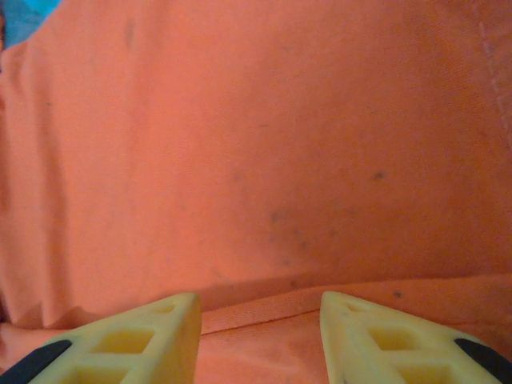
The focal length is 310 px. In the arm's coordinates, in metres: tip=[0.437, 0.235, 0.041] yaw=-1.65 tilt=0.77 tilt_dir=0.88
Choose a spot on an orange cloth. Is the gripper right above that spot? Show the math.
Orange cloth: pixel (258, 156)
Where the gripper would land: (295, 288)
Error right in the picture ≈ -0.015 m
Error up in the picture ≈ 0.046 m
Picture right, in the arm's axes = (cos(yaw), sin(yaw)) = (cos(-1.65), sin(-1.65)) = (-0.079, -0.997)
Picture up, in the arm's axes = (-sin(yaw), cos(yaw)) = (0.997, -0.079)
Move = error right * picture right + error up * picture up = -0.015 * (-0.079, -0.997) + 0.046 * (0.997, -0.079) = (0.047, 0.011) m
New position = tip + move = (0.437, 0.235) + (0.047, 0.011) = (0.484, 0.246) m
Distance to move = sqrt(0.047^2 + 0.011^2) = 0.048 m
Lined up (within 0.02 m)? 0.048 >= 0.02, so no
